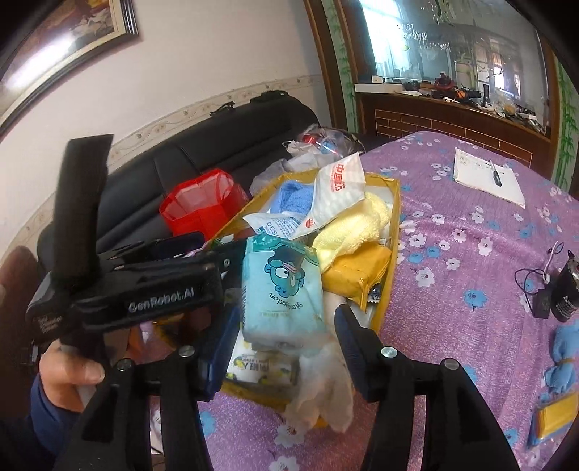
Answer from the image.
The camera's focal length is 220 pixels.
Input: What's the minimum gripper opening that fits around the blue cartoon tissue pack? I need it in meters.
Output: 0.050 metres.
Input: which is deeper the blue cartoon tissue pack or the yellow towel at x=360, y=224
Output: The yellow towel.
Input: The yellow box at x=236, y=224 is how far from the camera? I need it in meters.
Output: 0.283 metres.
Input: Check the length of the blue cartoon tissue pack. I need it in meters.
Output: 0.075 metres.
